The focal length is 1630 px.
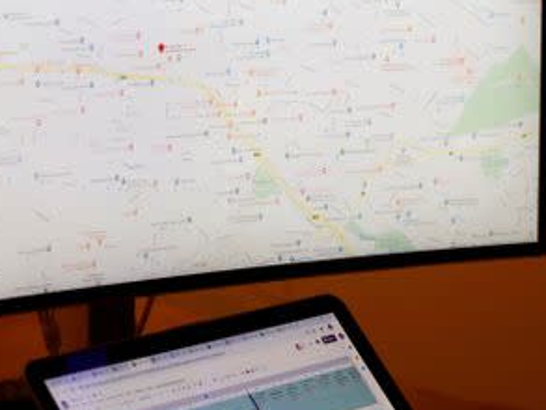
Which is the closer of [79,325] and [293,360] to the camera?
[293,360]

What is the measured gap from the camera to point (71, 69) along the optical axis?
56.1 inches

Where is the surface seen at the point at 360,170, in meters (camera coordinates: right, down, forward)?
(0.08, -0.03, 1.53)

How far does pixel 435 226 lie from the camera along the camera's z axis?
157 centimetres

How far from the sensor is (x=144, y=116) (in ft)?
4.77

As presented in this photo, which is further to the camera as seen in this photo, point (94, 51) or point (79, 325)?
point (79, 325)

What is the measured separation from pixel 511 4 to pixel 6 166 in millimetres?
502

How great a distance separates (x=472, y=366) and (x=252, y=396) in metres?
1.71

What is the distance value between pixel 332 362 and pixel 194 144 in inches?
9.5

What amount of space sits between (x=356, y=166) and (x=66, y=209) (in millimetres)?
277

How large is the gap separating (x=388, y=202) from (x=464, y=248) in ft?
0.31

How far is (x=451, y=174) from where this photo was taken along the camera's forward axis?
156 centimetres

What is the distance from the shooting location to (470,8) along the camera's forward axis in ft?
5.04

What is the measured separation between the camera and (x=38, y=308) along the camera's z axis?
1.45 m

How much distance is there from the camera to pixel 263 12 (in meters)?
1.47

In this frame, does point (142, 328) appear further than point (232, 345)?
Yes

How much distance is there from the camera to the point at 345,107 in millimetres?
1514

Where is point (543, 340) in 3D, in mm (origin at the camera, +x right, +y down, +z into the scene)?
(470, 235, 2845)

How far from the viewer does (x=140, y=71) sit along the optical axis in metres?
1.45

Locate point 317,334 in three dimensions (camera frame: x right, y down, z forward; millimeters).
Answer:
(38, 109, 1391)

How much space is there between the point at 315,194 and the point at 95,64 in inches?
9.6
